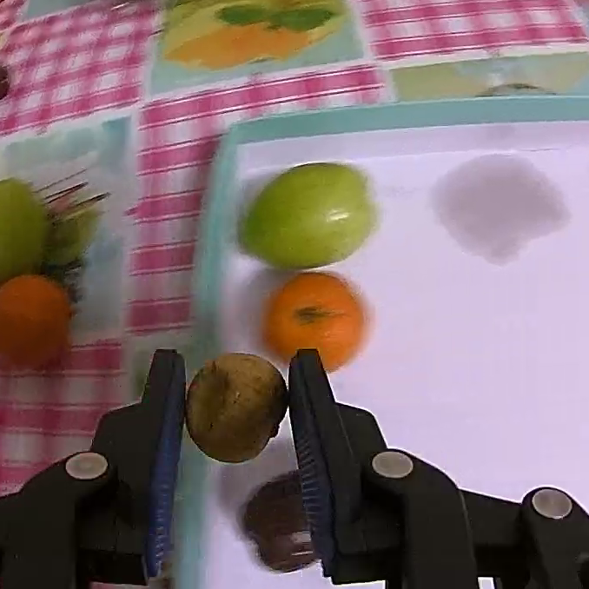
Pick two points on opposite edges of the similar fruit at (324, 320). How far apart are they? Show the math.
Actual size ≈ 3.3 cm
Endpoints: (267, 306), (364, 331)
Size in the image = √((364 - 267)² + (331 - 306)²) = 100 px
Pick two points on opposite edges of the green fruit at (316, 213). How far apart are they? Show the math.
Actual size ≈ 4.9 cm
Endpoints: (241, 229), (372, 203)
Size in the image = √((372 - 241)² + (229 - 203)²) = 134 px
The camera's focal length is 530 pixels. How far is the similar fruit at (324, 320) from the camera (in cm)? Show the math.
Depth = focal length · actual size / size in the image = 530 · 3.3 / 100 = 17.5 cm
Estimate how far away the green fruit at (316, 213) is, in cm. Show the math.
Depth = focal length · actual size / size in the image = 530 · 4.9 / 134 = 19.4 cm
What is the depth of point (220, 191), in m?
0.206
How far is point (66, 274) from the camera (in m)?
0.237
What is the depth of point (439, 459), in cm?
15.9
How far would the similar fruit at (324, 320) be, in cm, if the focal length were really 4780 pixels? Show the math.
Depth = focal length · actual size / size in the image = 4780 · 3.3 / 100 = 157.7 cm
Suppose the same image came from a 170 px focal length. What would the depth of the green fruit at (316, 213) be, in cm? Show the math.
Depth = focal length · actual size / size in the image = 170 · 4.9 / 134 = 6.2 cm
